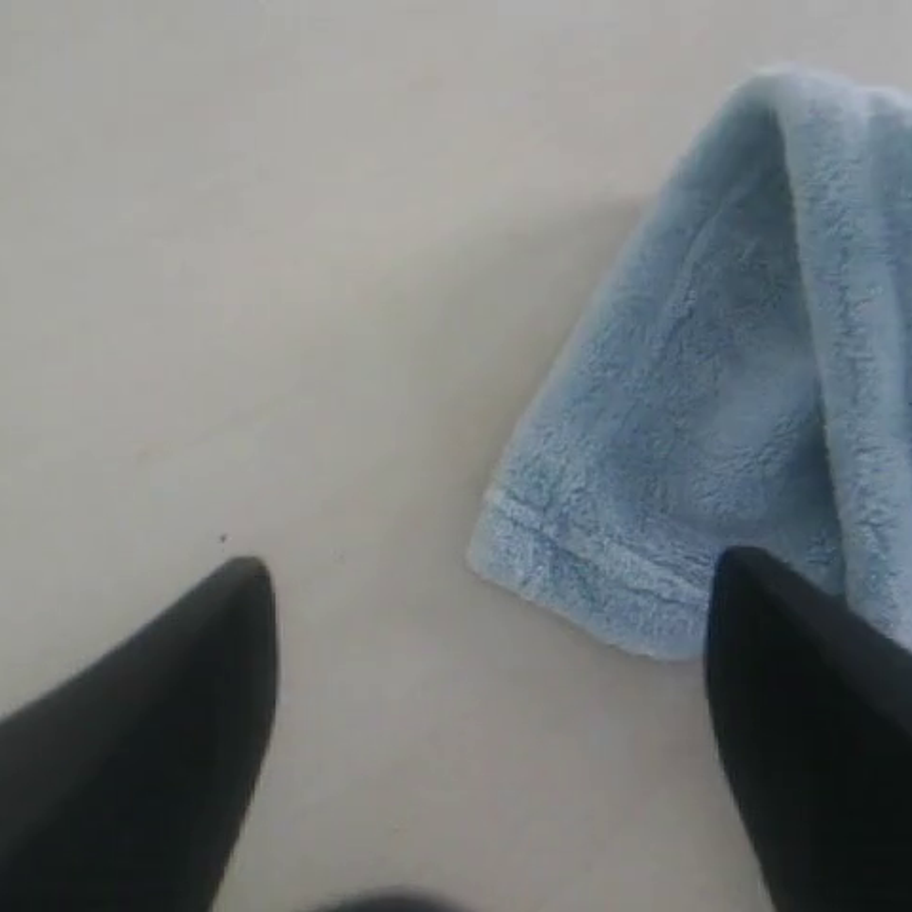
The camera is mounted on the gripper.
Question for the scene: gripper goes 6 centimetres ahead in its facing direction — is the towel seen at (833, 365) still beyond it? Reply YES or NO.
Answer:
YES
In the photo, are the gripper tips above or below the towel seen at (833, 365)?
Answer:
In the photo, the gripper tips are below the towel seen at (833, 365).
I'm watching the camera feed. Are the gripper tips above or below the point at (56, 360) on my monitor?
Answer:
In the image, the gripper tips are below the point at (56, 360).
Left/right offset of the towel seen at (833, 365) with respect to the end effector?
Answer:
Maybe 79 millimetres right.
